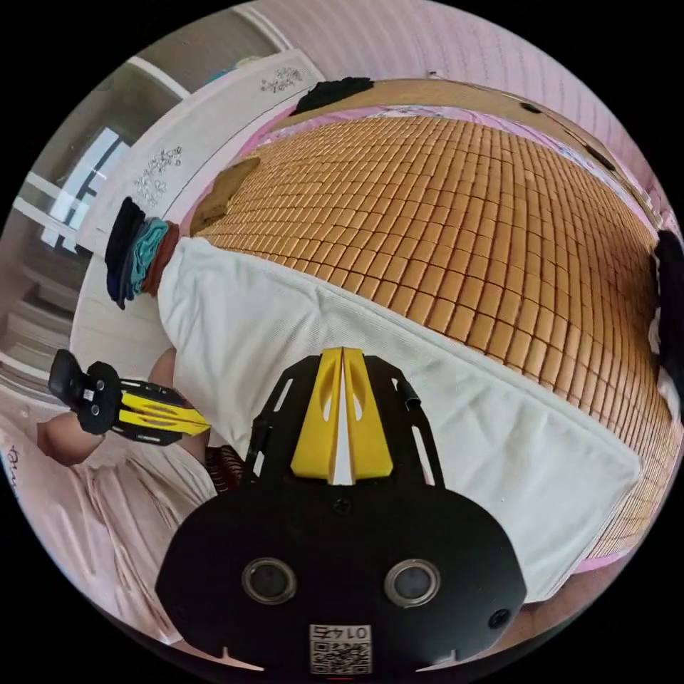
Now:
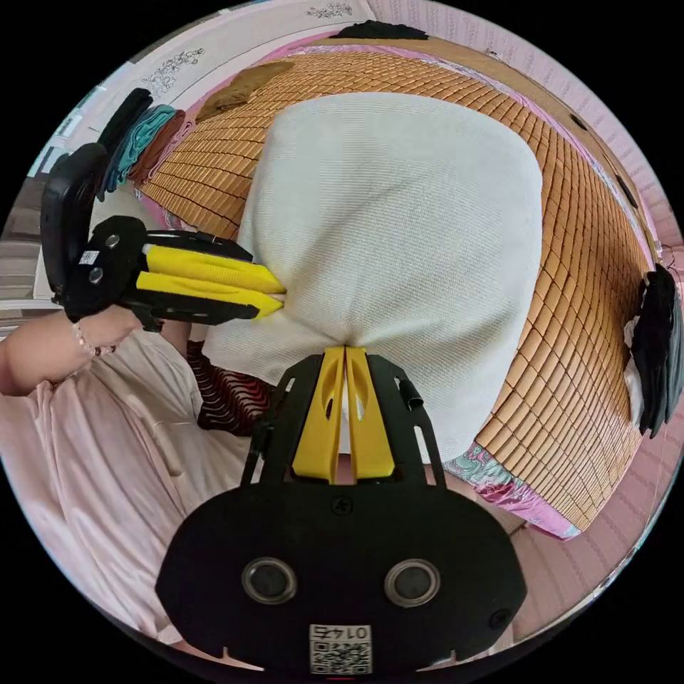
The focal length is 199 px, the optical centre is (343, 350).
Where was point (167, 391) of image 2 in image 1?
[189, 495]
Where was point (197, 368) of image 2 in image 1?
[215, 473]
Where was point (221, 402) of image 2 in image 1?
hidden
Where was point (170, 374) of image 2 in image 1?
[191, 481]
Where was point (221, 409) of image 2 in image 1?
hidden
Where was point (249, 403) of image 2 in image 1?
hidden
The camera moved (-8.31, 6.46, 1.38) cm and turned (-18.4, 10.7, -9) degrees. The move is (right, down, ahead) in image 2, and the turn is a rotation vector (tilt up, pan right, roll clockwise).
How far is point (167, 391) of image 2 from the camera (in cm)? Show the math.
In image 1: (189, 495)
Lens distortion: too large to triangulate
Depth by eye: about 20.4 cm
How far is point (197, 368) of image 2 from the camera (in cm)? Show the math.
In image 1: (215, 473)
Lens distortion: too large to triangulate
Depth by eye: about 27.7 cm
